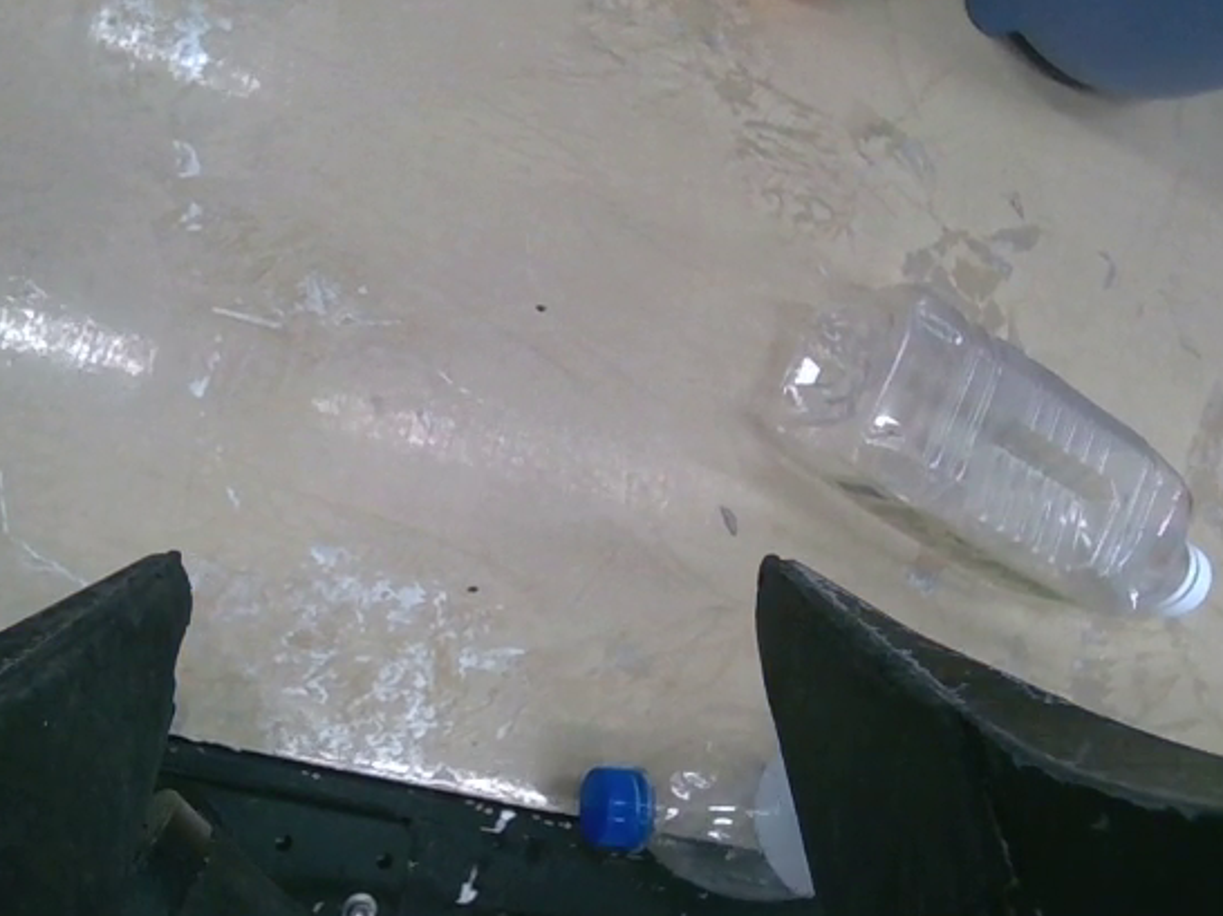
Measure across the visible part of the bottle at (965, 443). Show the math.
Actual size ≈ 23.0 cm
Endpoints: (804, 337), (1202, 599)
Size in pixels = √((1202 - 804)² + (599 - 337)²) = 476 px
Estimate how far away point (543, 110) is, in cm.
41.8
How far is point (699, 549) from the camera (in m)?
0.43
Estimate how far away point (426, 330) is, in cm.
39.7
